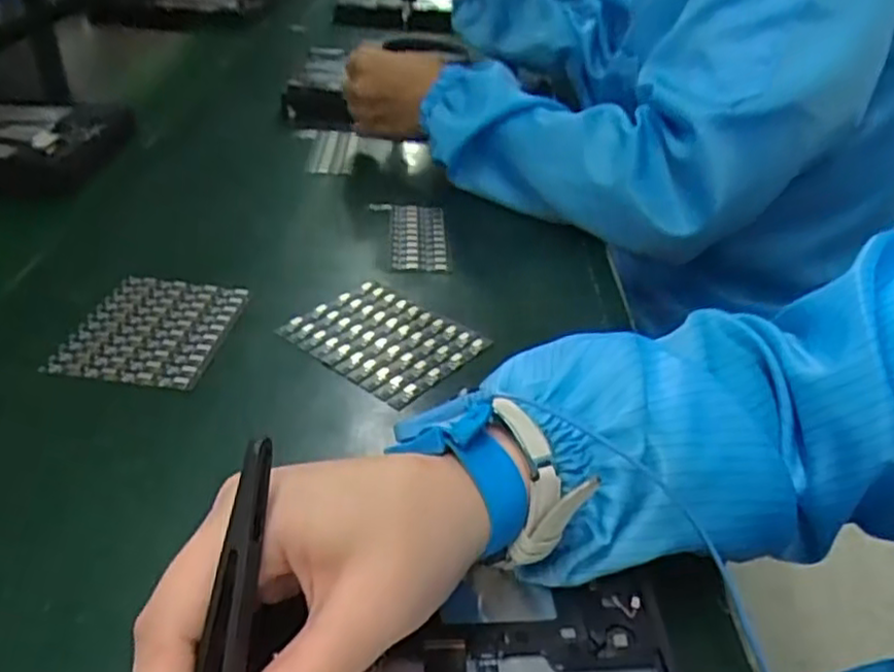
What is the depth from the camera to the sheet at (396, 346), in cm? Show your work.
Edge pixels: (277, 331), (490, 343)
Physical span parallel to the image plane ≈ 12.7 cm
Span in pixels = sqrt((490 - 277)^2 + (343 - 331)^2) = 213 px
Focal length ≈ 720 px
Distance from the camera = focal length * physical span / span in pixels = 720 * 12.7 / 213 = 42.9 cm
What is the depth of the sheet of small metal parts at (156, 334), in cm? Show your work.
Edge pixels: (40, 371), (248, 291)
Physical span parallel to the image plane ≈ 12.8 cm
Span in pixels = sqrt((248 - 40)^2 + (371 - 291)^2) = 223 px
Distance from the camera = focal length * physical span / span in pixels = 720 * 12.8 / 223 = 41.3 cm
